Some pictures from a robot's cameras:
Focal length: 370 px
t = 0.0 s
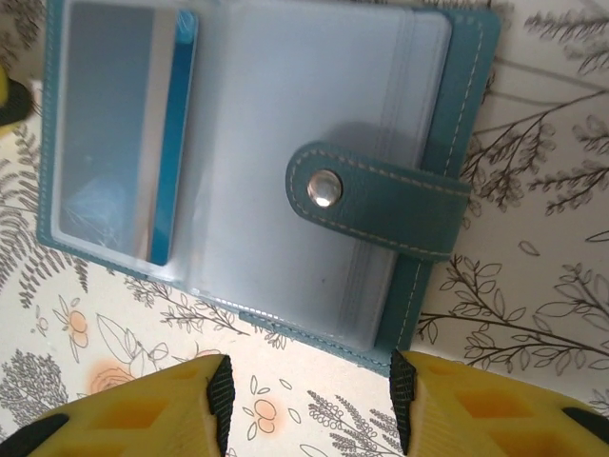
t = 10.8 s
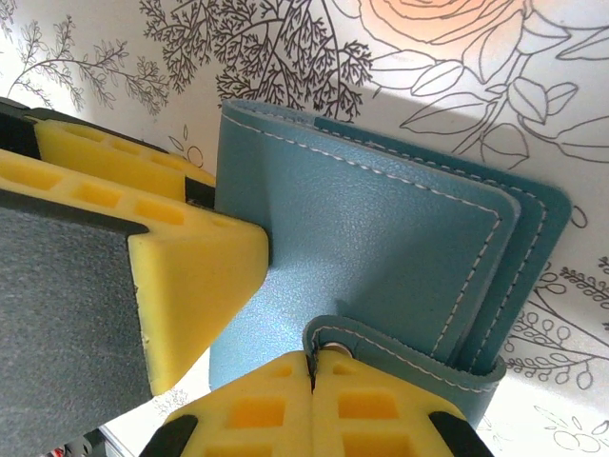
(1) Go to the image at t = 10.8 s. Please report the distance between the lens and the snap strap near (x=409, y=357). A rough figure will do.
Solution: About 8 cm.
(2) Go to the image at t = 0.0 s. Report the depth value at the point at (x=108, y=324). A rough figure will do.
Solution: The point at (x=108, y=324) sits about 16 cm away.
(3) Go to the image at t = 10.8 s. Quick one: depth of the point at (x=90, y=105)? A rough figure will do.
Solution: That's 15 cm.
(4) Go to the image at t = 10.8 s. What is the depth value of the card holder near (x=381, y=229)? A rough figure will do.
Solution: 8 cm.
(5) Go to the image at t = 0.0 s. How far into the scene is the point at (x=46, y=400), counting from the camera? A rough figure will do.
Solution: Approximately 19 cm.
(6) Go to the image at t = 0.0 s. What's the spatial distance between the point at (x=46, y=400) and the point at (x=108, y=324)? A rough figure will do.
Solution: approx 7 cm
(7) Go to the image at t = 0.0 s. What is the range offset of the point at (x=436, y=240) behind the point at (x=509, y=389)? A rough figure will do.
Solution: About 3 cm further away.
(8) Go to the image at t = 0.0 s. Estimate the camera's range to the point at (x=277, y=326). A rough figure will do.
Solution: 13 cm or so.
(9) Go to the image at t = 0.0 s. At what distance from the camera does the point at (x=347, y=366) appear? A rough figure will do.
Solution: Looks like 12 cm.
